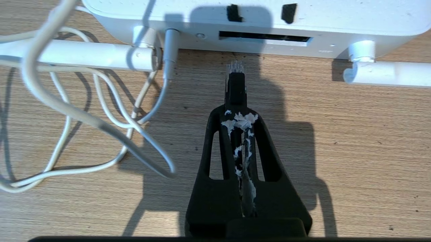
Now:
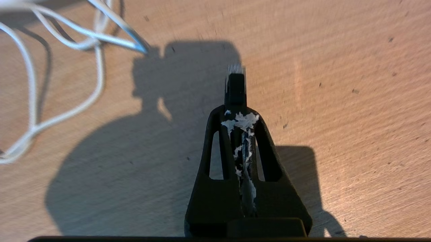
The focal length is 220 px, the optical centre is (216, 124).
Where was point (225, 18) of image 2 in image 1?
hidden
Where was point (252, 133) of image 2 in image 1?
on the gripper
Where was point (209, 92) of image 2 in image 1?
hidden
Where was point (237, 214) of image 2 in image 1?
on the gripper
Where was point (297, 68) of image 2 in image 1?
hidden
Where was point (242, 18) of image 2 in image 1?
hidden
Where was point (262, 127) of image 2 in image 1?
on the gripper
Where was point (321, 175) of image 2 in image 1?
out of view
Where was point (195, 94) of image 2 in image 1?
hidden
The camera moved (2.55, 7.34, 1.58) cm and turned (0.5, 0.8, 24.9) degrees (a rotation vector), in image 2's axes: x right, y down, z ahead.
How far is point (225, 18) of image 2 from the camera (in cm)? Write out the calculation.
Match in image 1: hidden, so can't triangulate
Estimated depth ≈ 16.3 cm
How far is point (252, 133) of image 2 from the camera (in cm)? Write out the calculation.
Match in image 1: it moves with the camera, so can't triangulate
Estimated depth ≈ 10.3 cm
